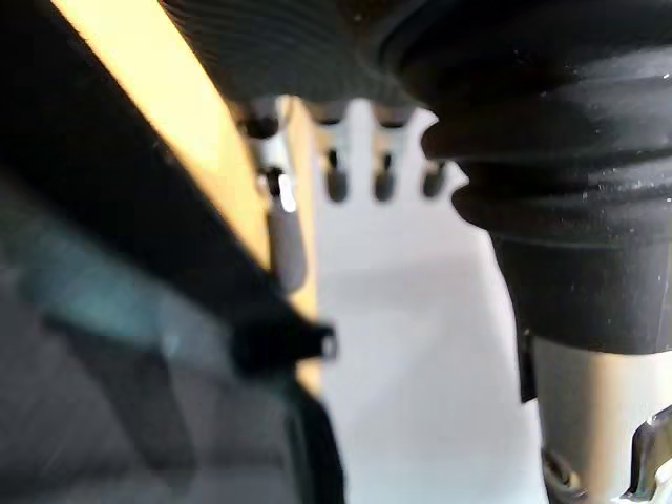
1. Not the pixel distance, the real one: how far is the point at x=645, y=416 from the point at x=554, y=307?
Around 4.5 cm
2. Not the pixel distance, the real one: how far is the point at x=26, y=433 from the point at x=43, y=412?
Around 0.5 cm
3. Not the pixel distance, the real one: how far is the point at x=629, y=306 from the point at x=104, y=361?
Around 13.5 cm
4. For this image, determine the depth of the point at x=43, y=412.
Around 6.9 cm
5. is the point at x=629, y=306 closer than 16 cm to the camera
Yes
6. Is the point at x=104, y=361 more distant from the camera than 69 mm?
Yes
